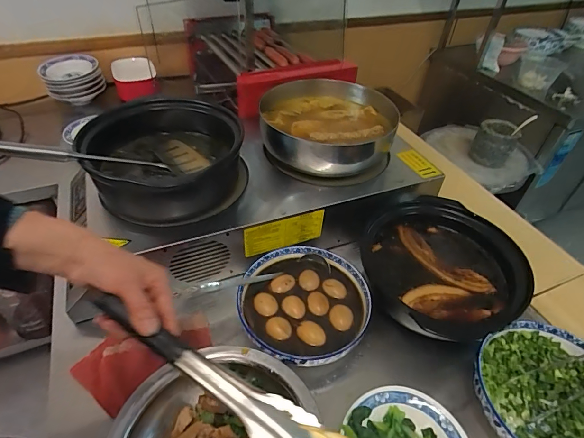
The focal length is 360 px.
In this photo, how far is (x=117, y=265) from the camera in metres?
0.382

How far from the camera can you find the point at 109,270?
0.376m

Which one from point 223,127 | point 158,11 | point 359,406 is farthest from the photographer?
point 158,11

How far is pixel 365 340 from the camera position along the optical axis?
65.1 centimetres

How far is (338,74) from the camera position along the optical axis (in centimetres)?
90.6

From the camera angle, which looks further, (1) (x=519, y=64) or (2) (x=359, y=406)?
(1) (x=519, y=64)

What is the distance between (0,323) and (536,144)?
2040 mm

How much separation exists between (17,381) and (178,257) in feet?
4.022

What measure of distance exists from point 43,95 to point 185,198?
2.918ft

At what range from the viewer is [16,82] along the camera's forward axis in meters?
1.093

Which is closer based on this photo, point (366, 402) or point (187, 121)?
point (366, 402)

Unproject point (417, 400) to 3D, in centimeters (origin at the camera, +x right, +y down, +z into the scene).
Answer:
(17.8, 25.7, 51.1)

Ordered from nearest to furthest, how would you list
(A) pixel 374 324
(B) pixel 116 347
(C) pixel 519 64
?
(B) pixel 116 347 → (A) pixel 374 324 → (C) pixel 519 64

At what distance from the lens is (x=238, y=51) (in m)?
1.123

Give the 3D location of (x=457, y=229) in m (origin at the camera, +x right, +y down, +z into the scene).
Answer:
(0.326, 0.020, 0.711)

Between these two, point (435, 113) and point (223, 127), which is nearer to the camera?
point (223, 127)

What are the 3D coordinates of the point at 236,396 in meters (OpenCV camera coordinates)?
(-0.054, 0.175, 0.354)

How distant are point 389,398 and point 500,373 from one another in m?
0.182

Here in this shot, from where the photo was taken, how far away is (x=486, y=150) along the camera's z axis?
125.7 cm

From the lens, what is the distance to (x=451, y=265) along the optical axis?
0.666 meters

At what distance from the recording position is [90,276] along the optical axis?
0.377m

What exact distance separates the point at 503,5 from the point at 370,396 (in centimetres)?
171.0

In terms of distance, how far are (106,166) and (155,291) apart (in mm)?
317
